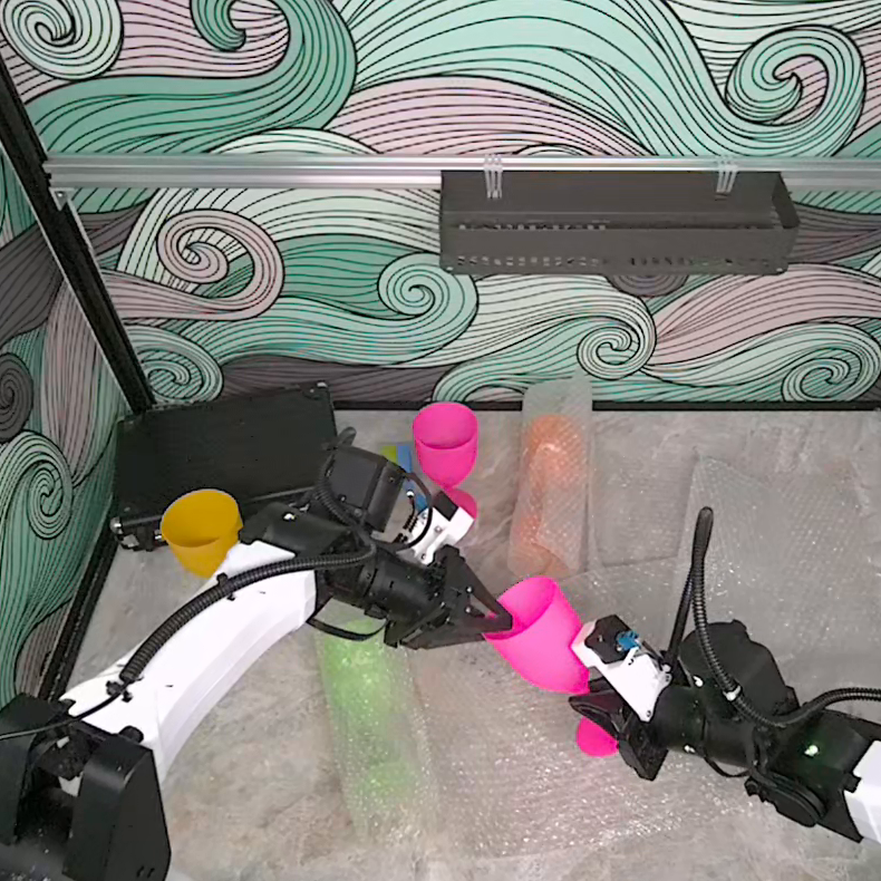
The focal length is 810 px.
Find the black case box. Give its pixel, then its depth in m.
(277, 445), 1.204 m
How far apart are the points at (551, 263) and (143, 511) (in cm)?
61.0
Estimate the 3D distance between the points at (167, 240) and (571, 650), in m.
0.763
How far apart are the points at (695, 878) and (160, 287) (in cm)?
99.2
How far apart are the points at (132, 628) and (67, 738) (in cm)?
58.0
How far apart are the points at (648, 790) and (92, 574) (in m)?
0.777
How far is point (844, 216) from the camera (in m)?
1.040
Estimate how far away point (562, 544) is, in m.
0.986
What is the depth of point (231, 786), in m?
0.872
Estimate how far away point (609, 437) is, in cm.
120.5
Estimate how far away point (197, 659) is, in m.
0.496
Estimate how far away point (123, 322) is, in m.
1.162
